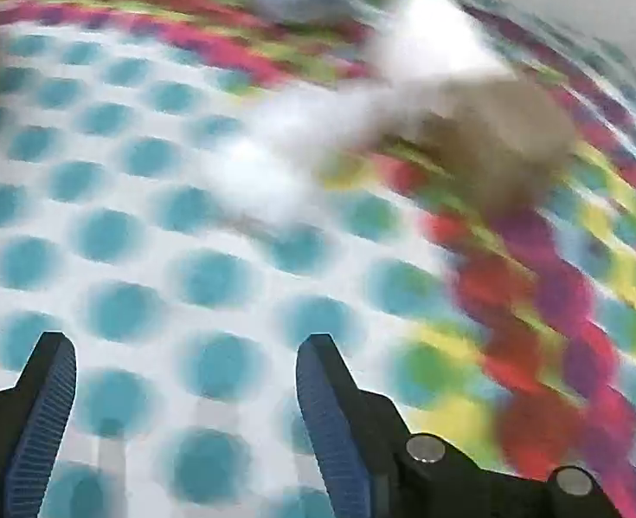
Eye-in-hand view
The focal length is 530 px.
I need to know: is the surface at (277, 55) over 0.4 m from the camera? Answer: No.
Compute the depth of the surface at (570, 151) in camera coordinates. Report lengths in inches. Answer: Depth: 7.8 in.
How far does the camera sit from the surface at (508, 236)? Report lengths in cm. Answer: 22.1 cm from the camera.
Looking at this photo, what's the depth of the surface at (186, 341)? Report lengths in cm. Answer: It's about 17.4 cm away.
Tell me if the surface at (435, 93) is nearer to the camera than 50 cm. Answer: Yes.
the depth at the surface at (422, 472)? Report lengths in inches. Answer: It's roughly 3.1 in from the lens.
